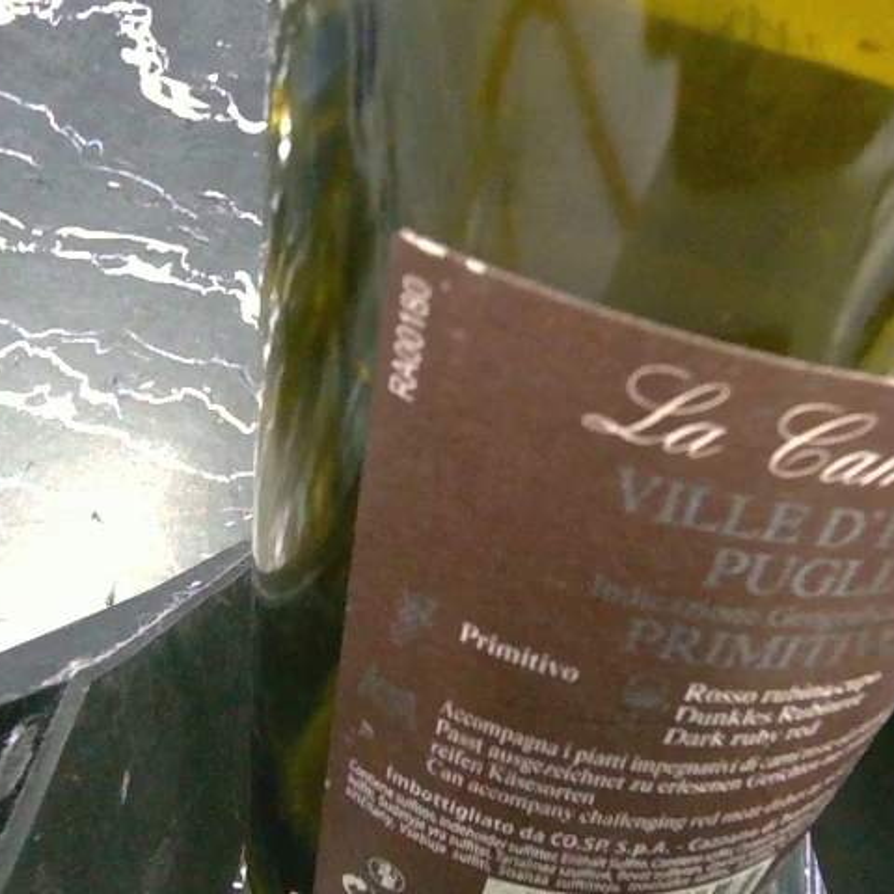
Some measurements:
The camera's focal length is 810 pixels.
If something struck the dark label @ <686, 522> on its right as seen in the photo, would the dark label @ <686, 522> move toward the middle or the edge of the frame?
A. the middle
B. the edge

A.

If someone accidentally deleted half the image and the dark label @ <686, 522> vanished, which half went, left or right?
A. right
B. left

A.

